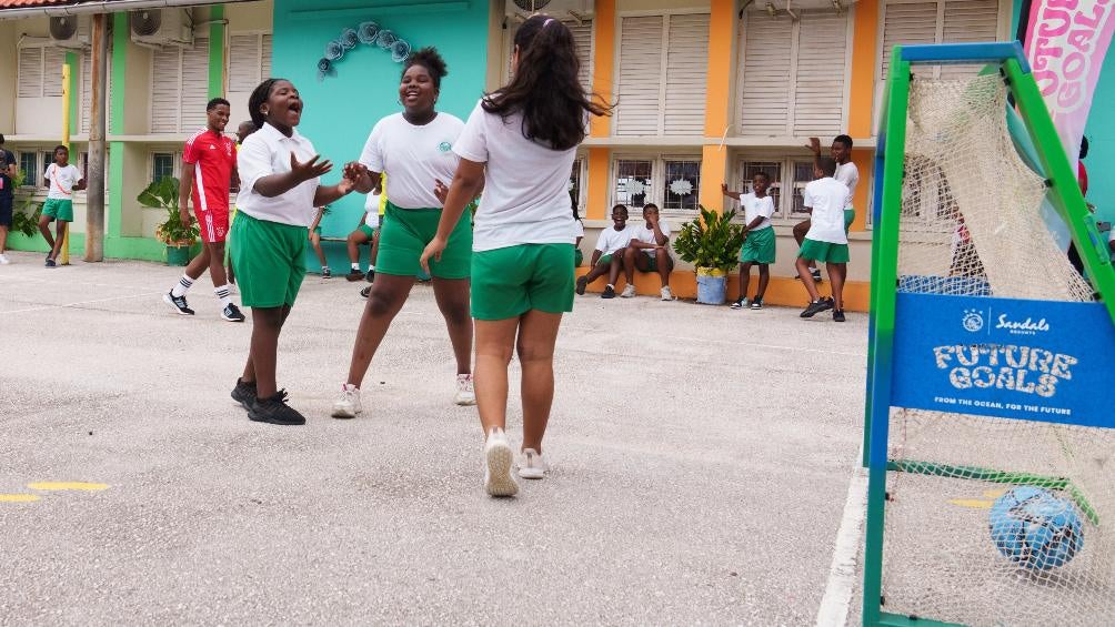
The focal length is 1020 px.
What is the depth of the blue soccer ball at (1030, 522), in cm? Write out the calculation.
Endpoints: (988, 526), (1083, 526)
True size: about 27.5 cm
Size in the image = 1083 - 988 = 95 px
Depth = focal length * true size / size in the image = 1020 * 27.5 / 95 = 295.3 cm
